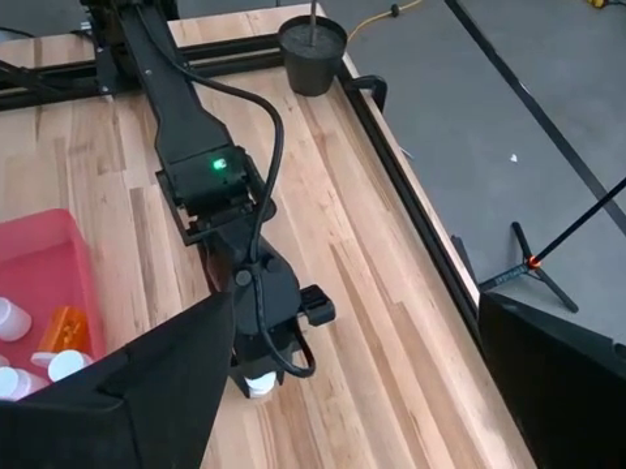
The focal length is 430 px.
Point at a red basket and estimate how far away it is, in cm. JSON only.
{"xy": [18, 259], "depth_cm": 58.2}
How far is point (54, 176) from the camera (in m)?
0.656
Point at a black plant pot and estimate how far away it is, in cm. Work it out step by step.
Pixel: (311, 60)
Edge pixels: (282, 56), (342, 56)
Size in pixels = 342 - 282 = 60 px
Actual size ≈ 10.2 cm
Distance from the camera = focal length * actual size / size in pixels = 430 * 10.2 / 60 = 73.1 cm
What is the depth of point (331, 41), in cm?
74.4
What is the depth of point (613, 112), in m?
2.149
